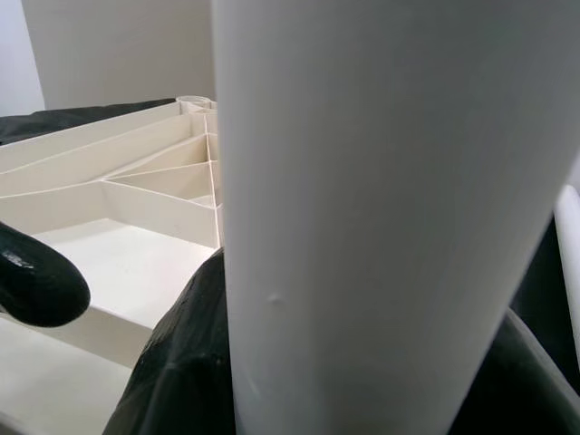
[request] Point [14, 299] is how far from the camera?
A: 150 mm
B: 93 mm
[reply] B: 93 mm
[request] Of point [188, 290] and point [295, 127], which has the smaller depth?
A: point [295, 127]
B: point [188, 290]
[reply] A: point [295, 127]
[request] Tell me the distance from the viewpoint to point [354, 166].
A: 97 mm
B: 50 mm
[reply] B: 50 mm
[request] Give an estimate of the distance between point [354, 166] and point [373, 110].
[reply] 8 mm
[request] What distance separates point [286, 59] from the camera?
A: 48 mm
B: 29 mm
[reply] A: 48 mm
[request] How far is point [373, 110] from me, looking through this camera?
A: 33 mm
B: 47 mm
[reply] B: 47 mm
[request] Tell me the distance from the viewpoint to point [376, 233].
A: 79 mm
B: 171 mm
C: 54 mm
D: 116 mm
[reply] C: 54 mm
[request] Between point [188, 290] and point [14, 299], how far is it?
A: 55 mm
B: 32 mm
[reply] A: 55 mm
